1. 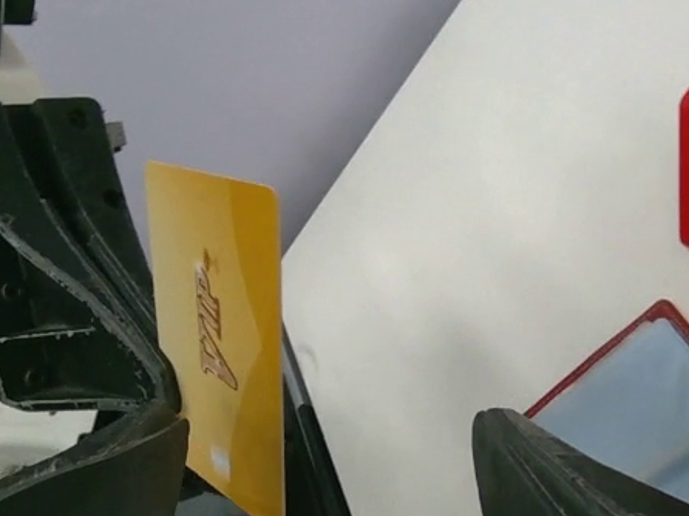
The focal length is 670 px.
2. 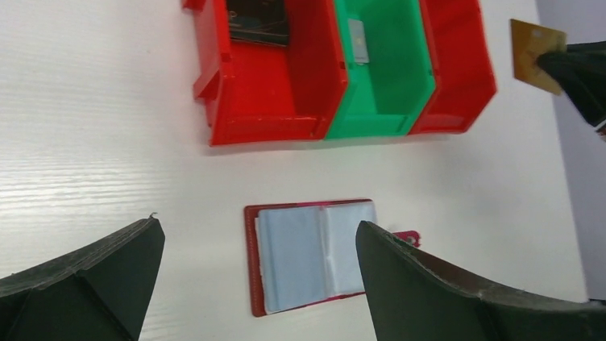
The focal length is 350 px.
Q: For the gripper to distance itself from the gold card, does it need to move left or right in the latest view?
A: left
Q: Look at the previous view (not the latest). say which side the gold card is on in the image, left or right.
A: left
